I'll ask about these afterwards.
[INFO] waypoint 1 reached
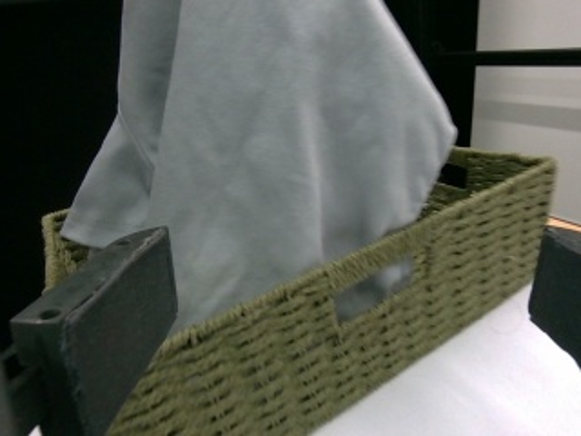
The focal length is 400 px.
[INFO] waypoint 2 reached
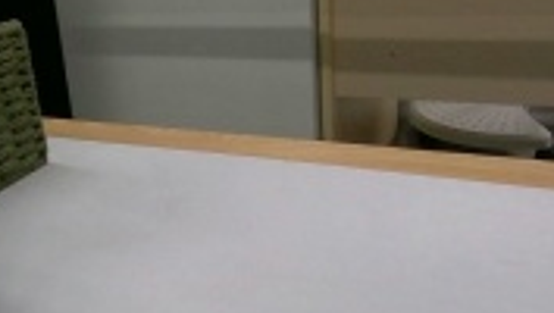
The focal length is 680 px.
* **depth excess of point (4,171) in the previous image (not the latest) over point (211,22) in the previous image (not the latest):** 52.3 centimetres
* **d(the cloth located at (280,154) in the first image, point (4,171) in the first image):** 71.2 centimetres
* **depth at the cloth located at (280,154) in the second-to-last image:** 21.5 centimetres
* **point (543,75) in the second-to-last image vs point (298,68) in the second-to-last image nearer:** Point (298,68) in the second-to-last image
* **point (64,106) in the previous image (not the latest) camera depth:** 74.1 centimetres
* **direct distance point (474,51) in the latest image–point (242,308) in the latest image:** 127.2 centimetres
